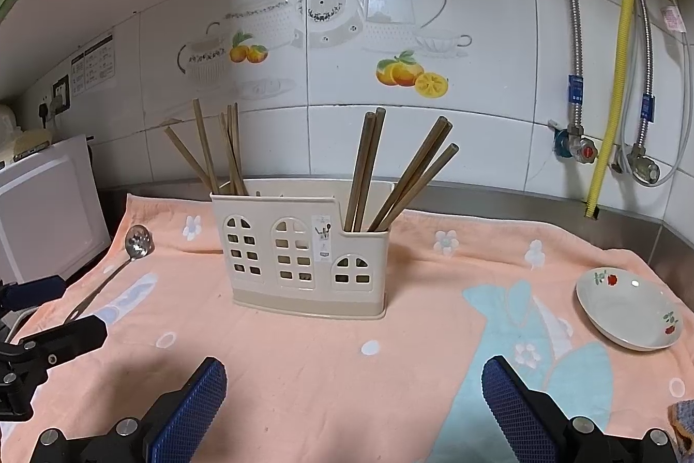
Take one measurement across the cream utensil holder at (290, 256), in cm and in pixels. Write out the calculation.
Physical size: about 15.7 cm
Opposite edges: (295, 314), (301, 179)
Size in pixels = sqrt((301 - 295)^2 + (314 - 179)^2) = 135 px
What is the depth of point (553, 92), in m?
0.336
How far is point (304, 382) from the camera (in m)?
0.283
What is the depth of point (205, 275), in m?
0.442
